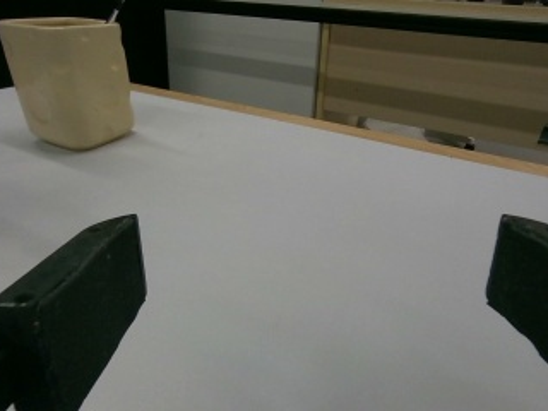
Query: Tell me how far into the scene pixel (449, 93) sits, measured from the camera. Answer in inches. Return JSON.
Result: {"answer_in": 51.3}
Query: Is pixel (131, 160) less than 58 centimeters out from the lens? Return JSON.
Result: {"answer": true}
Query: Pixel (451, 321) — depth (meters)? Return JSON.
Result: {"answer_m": 0.190}
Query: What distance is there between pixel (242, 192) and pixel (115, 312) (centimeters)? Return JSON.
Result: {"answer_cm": 22.5}
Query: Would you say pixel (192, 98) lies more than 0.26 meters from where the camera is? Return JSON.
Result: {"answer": true}
